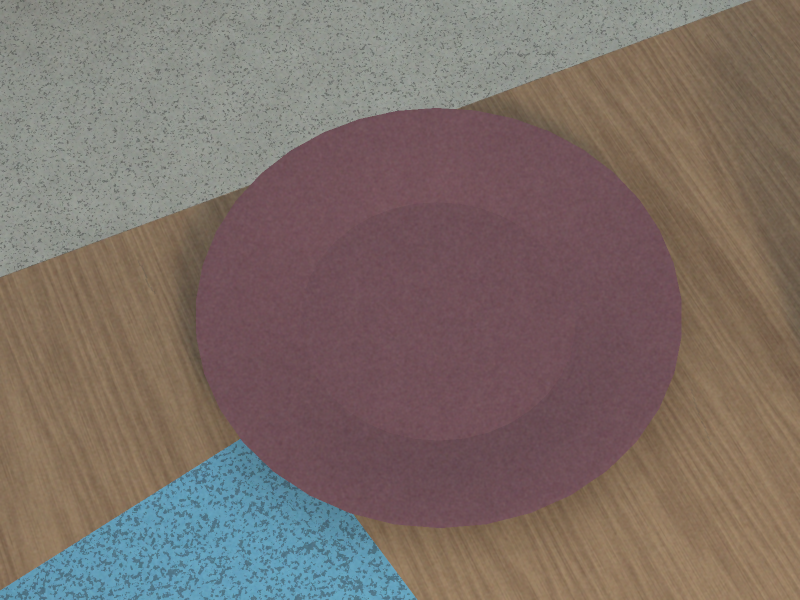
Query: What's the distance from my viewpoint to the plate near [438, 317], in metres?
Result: About 0.791 m
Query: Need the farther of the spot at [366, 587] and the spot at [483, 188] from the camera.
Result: The spot at [483, 188]
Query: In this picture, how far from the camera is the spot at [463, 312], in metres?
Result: About 0.792 m
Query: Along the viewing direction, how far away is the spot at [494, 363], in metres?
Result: About 0.776 m
